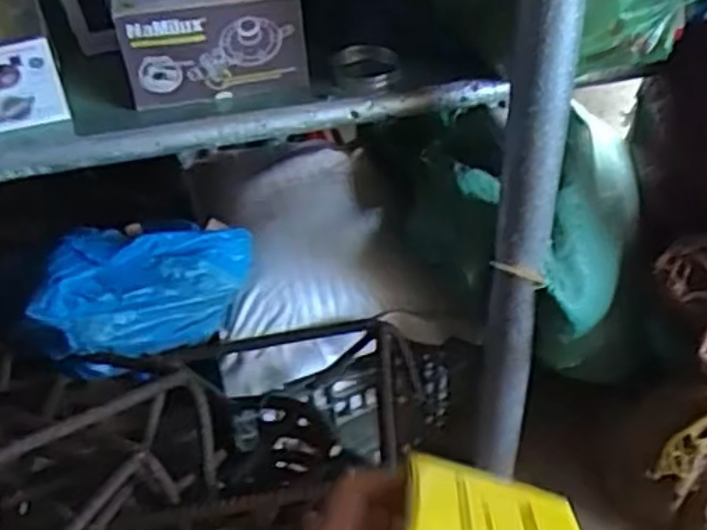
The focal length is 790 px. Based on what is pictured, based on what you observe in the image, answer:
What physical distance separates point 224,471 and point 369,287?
0.926ft

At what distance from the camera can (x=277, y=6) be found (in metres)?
0.77

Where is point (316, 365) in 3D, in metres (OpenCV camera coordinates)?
(-0.040, 0.120, 0.996)

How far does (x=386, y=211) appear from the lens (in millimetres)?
1125

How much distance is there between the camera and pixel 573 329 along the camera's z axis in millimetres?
900

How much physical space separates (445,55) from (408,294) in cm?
34.9

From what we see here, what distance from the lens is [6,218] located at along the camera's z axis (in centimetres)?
136.0

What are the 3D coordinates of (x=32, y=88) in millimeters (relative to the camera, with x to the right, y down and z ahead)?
(-294, -167, 780)

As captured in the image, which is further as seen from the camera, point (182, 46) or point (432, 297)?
point (432, 297)

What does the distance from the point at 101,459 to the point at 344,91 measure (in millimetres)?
428

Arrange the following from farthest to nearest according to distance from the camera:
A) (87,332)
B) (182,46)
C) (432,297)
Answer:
(432,297)
(87,332)
(182,46)

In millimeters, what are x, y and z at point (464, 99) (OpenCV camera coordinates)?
(119, -176, 827)

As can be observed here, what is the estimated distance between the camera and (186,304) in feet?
3.06

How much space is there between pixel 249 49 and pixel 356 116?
0.405 feet

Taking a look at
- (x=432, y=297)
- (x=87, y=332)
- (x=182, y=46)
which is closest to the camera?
(x=182, y=46)

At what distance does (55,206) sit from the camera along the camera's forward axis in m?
1.35

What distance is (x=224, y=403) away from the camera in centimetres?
93.5

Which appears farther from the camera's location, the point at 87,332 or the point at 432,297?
the point at 432,297

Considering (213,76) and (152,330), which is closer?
(213,76)

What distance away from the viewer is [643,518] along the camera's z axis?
1.11m

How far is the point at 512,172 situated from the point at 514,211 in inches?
1.74

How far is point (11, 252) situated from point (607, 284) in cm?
95.4

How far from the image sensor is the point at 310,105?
79.5 cm
